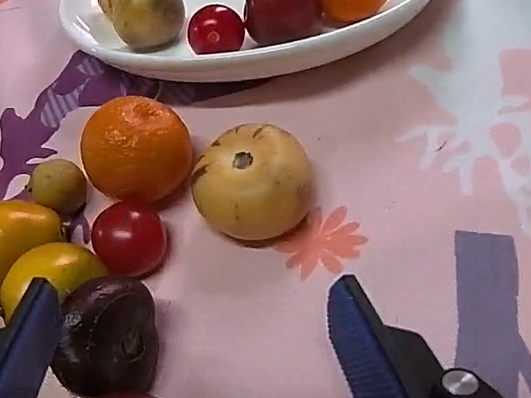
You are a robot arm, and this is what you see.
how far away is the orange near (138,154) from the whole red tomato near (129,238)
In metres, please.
0.033
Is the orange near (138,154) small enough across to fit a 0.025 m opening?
nope
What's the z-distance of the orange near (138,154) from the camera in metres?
0.193
